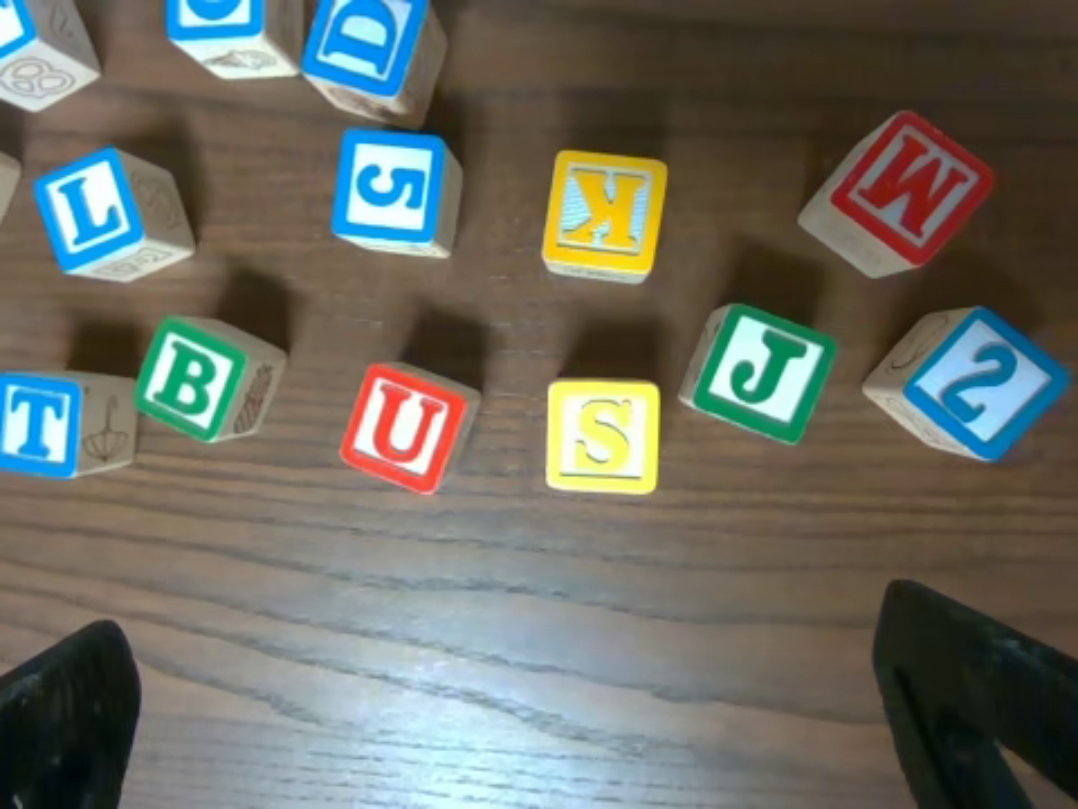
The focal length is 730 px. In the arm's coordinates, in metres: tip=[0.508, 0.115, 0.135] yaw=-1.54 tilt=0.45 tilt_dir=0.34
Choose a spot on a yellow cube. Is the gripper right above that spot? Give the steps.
Yellow cube: at (603, 448)
Where the gripper would land: (547, 511)
Error right in the image ~ 0.018 m
Error up in the image ~ 0.022 m
Image right, in the arm's axes = (cos(yaw), sin(yaw)) = (cos(-1.54), sin(-1.54)) = (0.031, -1.000)
Image up, in the arm's axes = (-sin(yaw), cos(yaw)) = (1.000, 0.031)
Move = error right * image right + error up * image up = 0.018 * (0.031, -1.000) + 0.022 * (1.000, 0.031) = (0.023, -0.017) m
Goal = tip + move = (0.508, 0.115) + (0.023, -0.017) = (0.531, 0.098) m
Length of the move = sqrt(0.023**2 + (-0.017)**2) = 0.029 m
Lined up (within 0.02 m)? 0.029 >= 0.02, so no
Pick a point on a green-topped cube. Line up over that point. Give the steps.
Green-topped cube: at (762, 362)
Where the gripper would land: (547, 511)
Error right in the image ~ 0.058 m
Error up in the image ~ 0.046 m
Image right, in the arm's axes = (cos(yaw), sin(yaw)) = (cos(-1.54), sin(-1.54)) = (0.031, -1.000)
Image up, in the arm's axes = (-sin(yaw), cos(yaw)) = (1.000, 0.031)
Move = error right * image right + error up * image up = 0.058 * (0.031, -1.000) + 0.046 * (1.000, 0.031) = (0.048, -0.057) m
Goal = tip + move = (0.508, 0.115) + (0.048, -0.057) = (0.556, 0.058) m
Length of the move = sqrt(0.048**2 + (-0.057)**2) = 0.075 m
Already lined up (within 0.02 m)? 0.075 >= 0.02, so no
